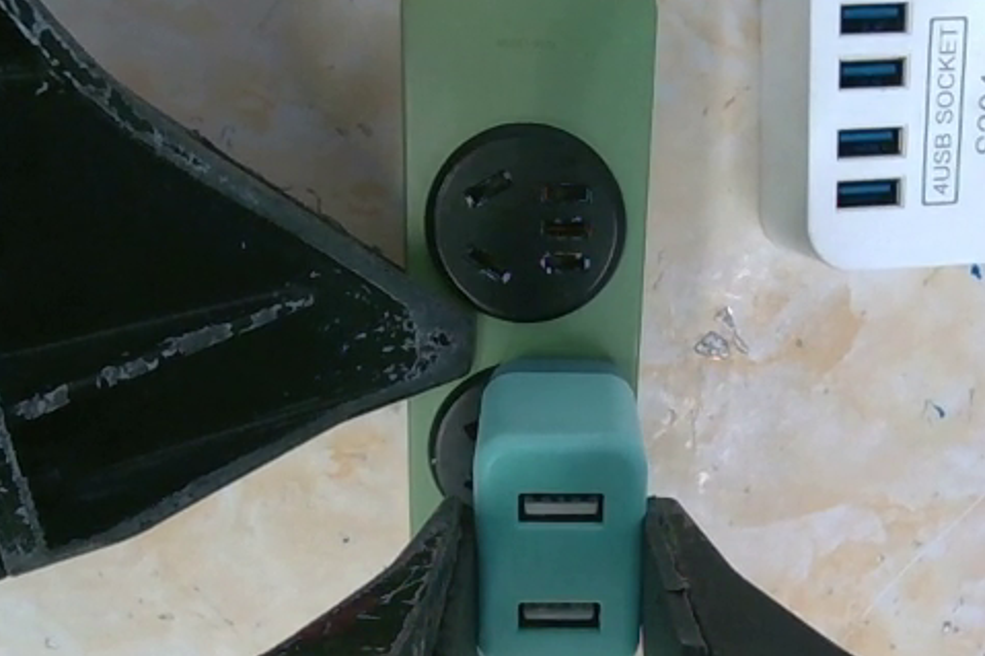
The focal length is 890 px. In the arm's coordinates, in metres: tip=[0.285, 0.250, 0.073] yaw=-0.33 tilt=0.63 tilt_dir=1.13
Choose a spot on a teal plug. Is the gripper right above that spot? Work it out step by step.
Teal plug: at (552, 447)
Where the gripper would land: (571, 509)
Gap right in the picture ≈ -0.004 m
Gap up in the picture ≈ 0.017 m
Picture right, in the arm's axes = (cos(yaw), sin(yaw)) = (cos(-0.33), sin(-0.33)) = (0.946, -0.324)
Picture up, in the arm's axes = (-sin(yaw), cos(yaw)) = (0.324, 0.946)
Move = gap right × picture right + gap up × picture up = -0.004 × (0.946, -0.324) + 0.017 × (0.324, 0.946) = (0.002, 0.017) m
New position = tip + move = (0.285, 0.250) + (0.002, 0.017) = (0.287, 0.267) m
Length of the move = √(0.002² + 0.017²) = 0.017 m
Lined up (within 0.02 m)? 0.017 < 0.02, so yes
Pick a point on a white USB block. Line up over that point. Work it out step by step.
White USB block: at (918, 116)
Where the gripper would land: (571, 509)
Gap right in the picture ≈ 0.067 m
Gap up in the picture ≈ 0.065 m
Picture right, in the arm's axes = (cos(yaw), sin(yaw)) = (cos(-0.33), sin(-0.33)) = (0.946, -0.324)
Picture up, in the arm's axes = (-sin(yaw), cos(yaw)) = (0.324, 0.946)
Move = gap right × picture right + gap up × picture up = 0.067 × (0.946, -0.324) + 0.065 × (0.324, 0.946) = (0.084, 0.040) m
New position = tip + move = (0.285, 0.250) + (0.084, 0.040) = (0.369, 0.290) m
Length of the move = √(0.084² + 0.040²) = 0.093 m
Already lined up (within 0.02 m)? 0.093 ≥ 0.02, so no
